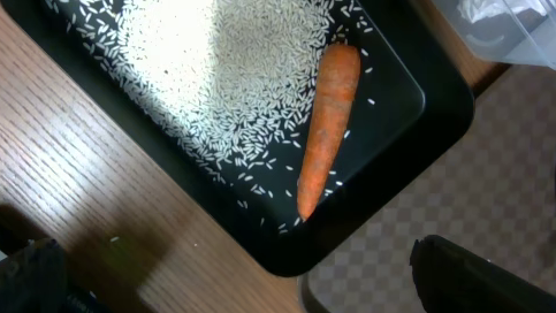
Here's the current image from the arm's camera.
Should a hand pushing the carrot toward the gripper rest on its right side, camera's view? -> yes
Would a sideways shift to the camera's right take the gripper away from or toward the carrot? -> toward
